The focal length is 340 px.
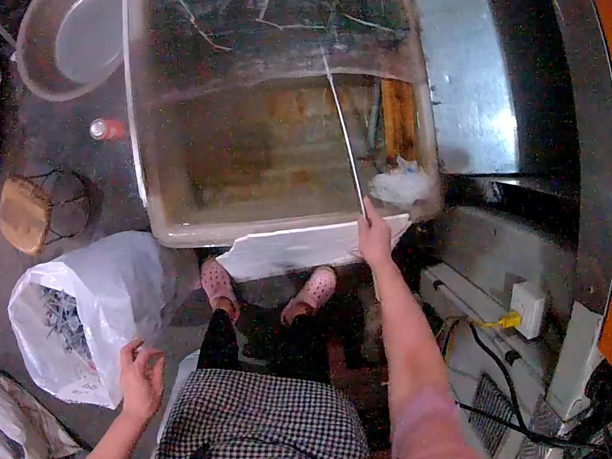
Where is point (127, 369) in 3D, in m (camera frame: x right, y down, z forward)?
(-0.261, 0.216, 0.424)

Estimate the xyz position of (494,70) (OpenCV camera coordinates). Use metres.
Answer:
(0.504, -0.399, 0.704)

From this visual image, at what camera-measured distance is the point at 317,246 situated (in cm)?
101.4

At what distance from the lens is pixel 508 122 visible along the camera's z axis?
0.723 metres

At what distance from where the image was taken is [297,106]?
89.5 centimetres

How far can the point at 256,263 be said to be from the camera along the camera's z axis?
3.408 feet

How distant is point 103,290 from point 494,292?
0.911m

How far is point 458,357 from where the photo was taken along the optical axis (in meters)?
0.699

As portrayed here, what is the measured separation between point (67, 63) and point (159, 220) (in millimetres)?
762

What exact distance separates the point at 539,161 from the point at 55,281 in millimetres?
1245

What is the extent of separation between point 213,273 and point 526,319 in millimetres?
929

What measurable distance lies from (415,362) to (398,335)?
0.180 feet

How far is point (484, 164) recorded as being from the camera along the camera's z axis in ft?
2.544

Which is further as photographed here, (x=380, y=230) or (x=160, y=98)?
(x=160, y=98)

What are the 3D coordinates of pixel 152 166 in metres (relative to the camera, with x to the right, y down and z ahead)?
(-0.419, -0.174, 0.847)

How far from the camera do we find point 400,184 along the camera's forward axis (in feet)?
2.883

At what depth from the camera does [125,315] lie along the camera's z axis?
0.655 meters

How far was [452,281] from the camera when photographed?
2.777 feet

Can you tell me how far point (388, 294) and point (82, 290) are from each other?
0.587m

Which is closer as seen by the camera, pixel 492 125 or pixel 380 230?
pixel 380 230
